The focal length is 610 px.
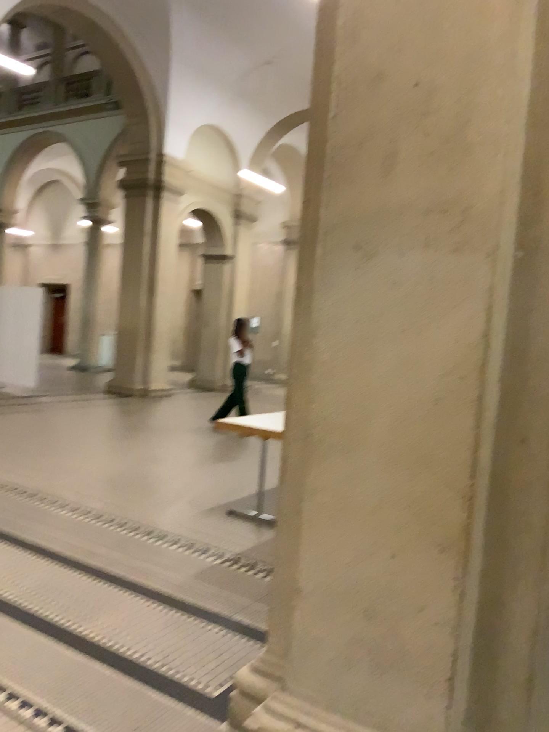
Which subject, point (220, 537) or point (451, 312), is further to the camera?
point (220, 537)

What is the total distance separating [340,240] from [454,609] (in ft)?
3.75

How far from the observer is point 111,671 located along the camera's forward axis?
99.6 inches

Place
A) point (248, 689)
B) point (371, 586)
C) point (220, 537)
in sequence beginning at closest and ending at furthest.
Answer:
point (371, 586) → point (248, 689) → point (220, 537)

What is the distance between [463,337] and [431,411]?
9.1 inches

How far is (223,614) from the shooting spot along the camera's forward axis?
10.2 feet

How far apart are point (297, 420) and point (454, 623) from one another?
0.76m

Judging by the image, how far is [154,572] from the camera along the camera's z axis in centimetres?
361

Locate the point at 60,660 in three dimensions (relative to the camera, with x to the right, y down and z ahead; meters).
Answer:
(-0.91, 1.26, 2.59)

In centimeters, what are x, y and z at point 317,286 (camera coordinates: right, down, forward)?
(14, -25, 198)

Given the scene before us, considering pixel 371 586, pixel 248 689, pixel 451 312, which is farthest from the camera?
pixel 248 689

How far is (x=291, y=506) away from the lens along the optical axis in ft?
6.82

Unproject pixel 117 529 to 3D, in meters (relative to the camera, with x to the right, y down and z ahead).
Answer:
(-1.11, 1.16, 4.29)

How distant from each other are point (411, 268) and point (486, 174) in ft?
1.06

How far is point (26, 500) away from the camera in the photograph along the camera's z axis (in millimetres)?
4688

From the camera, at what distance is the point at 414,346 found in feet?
5.88

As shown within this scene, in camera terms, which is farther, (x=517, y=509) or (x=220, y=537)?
(x=220, y=537)

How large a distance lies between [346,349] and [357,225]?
38 cm

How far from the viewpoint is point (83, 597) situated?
3.19m

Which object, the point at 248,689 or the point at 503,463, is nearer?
the point at 503,463

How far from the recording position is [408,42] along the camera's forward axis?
179 centimetres

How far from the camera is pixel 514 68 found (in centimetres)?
166

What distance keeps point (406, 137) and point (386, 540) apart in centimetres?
120
